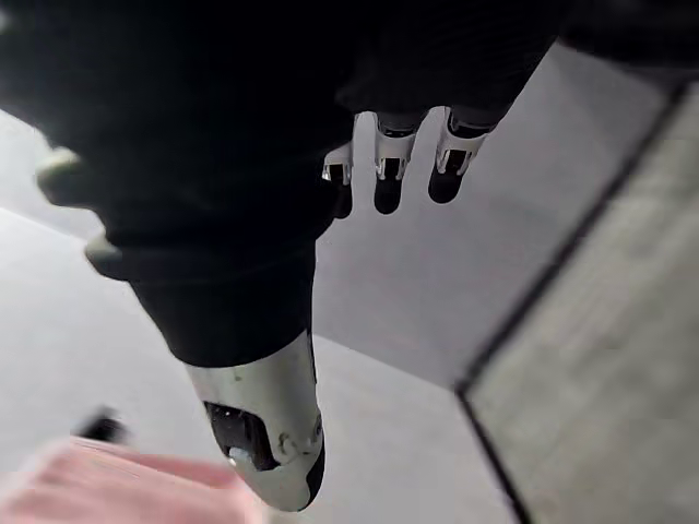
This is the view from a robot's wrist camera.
In this photo, of the spot at pixel 308,335 and the spot at pixel 367,275, the more distant one is the spot at pixel 367,275.
The distance between the lens and the spot at pixel 380,317 is 103.4 centimetres.
The real-world distance between the spot at pixel 643,177 and the spot at pixel 579,180 is approximately 15.0 centimetres.
The range from the camera to the spot at pixel 579,180 is 92.1 centimetres.
Weighing the spot at pixel 541,44 against the spot at pixel 624,149 for camera distance, the nearer is the spot at pixel 541,44.
The distance from the spot at pixel 308,335 to the spot at pixel 367,275 is 89.8 centimetres.
The camera is separated from the spot at pixel 643,177 by 87.2 centimetres.
